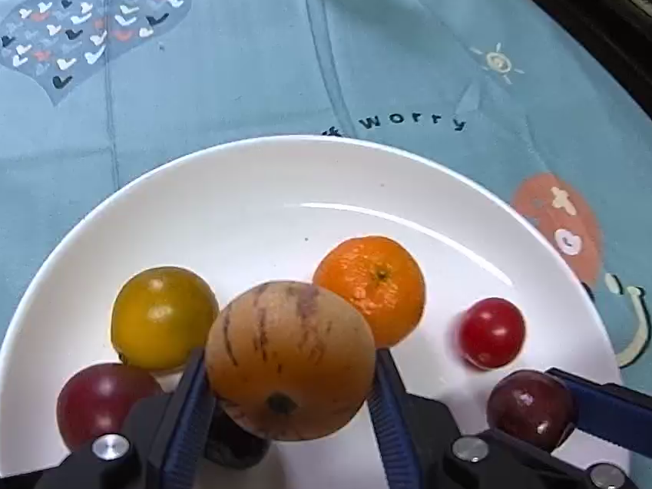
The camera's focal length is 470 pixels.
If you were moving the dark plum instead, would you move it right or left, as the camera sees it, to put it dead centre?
left
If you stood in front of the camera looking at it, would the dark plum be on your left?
yes
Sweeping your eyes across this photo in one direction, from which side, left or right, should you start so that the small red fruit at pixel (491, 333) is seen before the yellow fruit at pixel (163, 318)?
right
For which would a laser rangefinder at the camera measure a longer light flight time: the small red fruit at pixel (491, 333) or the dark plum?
the small red fruit
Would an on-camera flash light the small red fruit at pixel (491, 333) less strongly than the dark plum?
yes
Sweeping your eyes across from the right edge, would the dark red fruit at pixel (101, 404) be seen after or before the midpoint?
after
